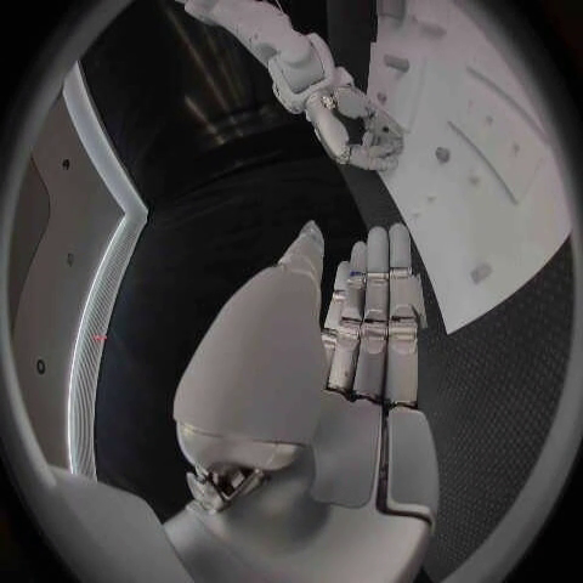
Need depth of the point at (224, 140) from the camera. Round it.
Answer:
50 in
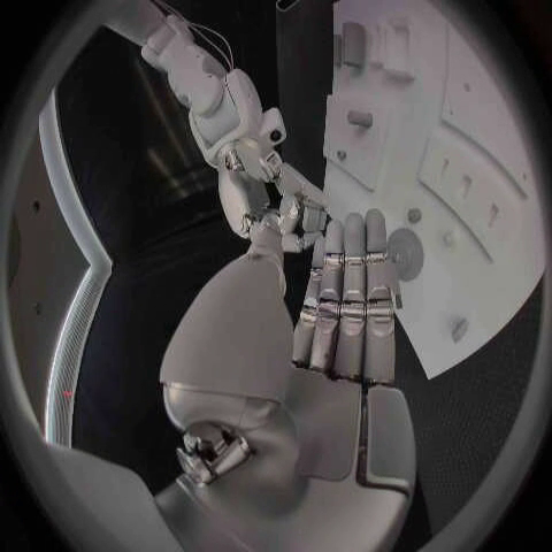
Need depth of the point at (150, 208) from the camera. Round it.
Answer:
49 in
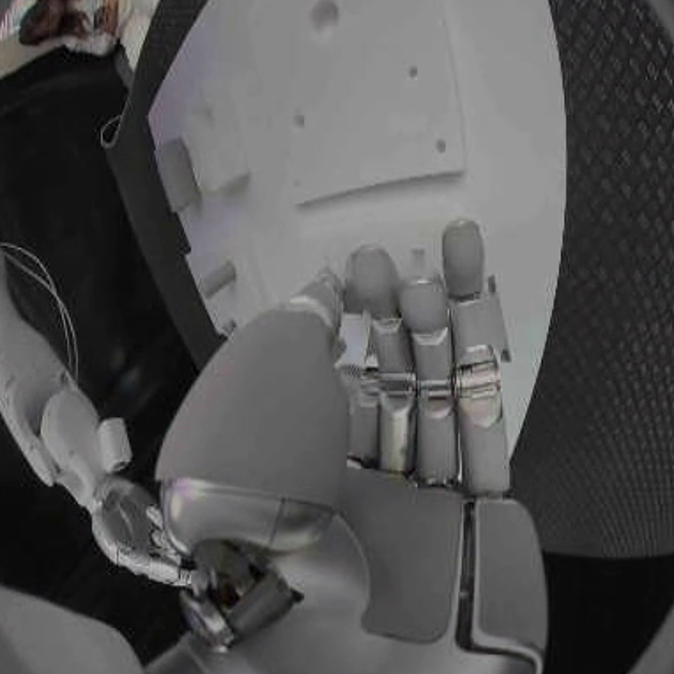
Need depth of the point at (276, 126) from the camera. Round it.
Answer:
5 in
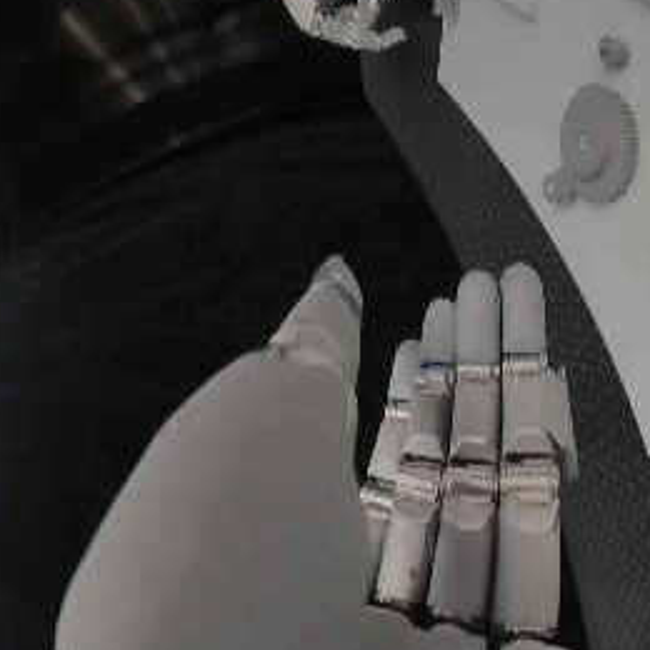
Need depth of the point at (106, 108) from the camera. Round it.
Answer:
53 in
